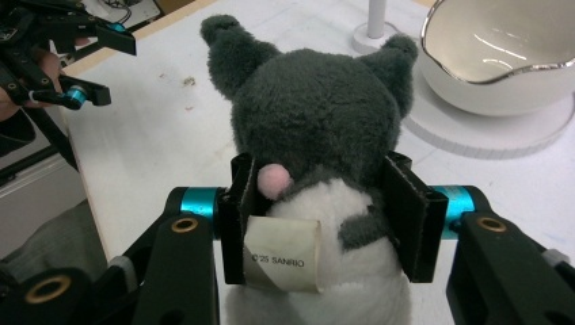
Question: How far is the bowl from me, looking through this camera, in cm?
Answer: 29.7 centimetres

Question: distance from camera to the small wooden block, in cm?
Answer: I don't see the small wooden block anywhere in the frame.

Question: Work out how far the spot at (289, 98) is from the camera's viewpoint. Measure in cm.
Answer: 8.1 centimetres

